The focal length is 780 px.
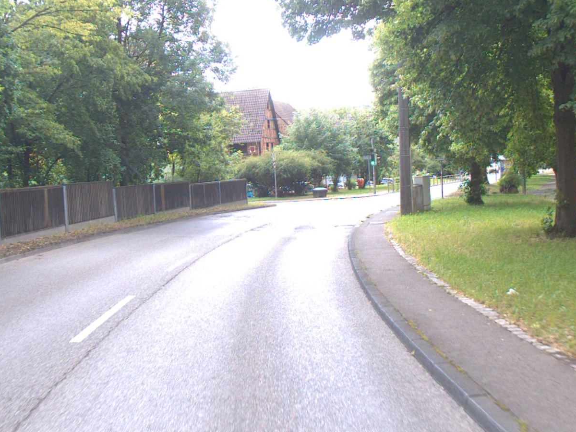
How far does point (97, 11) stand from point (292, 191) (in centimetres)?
4709

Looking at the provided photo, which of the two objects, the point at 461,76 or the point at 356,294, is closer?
the point at 356,294

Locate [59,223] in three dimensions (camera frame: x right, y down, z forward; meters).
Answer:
(-5.62, 0.19, 18.79)

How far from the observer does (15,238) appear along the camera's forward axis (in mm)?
16164

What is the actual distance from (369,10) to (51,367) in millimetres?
10220

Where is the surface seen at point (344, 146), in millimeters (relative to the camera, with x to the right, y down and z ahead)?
(4981, -5860, 68735)

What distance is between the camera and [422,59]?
16.7 m

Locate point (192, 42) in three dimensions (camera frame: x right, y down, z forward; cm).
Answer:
(-379, -656, 3029)

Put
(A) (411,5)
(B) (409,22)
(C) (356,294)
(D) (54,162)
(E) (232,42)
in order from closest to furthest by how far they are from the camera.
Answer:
(C) (356,294)
(B) (409,22)
(A) (411,5)
(D) (54,162)
(E) (232,42)

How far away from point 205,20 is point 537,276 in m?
21.5

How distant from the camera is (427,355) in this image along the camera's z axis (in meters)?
6.90

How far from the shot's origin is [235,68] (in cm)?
2970

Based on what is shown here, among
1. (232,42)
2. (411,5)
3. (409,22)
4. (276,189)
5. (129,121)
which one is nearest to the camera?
(409,22)

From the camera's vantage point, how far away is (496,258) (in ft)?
43.7

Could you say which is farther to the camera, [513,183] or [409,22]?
[513,183]

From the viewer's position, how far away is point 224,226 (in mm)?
25533

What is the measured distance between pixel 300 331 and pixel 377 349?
43.6 inches

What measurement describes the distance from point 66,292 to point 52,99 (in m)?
13.7

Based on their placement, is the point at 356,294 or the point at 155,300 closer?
the point at 155,300

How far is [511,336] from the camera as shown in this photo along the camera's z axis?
7339mm

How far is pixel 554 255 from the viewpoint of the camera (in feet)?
40.8

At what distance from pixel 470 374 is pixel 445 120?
14.3 meters

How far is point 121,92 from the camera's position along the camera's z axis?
23.5 m
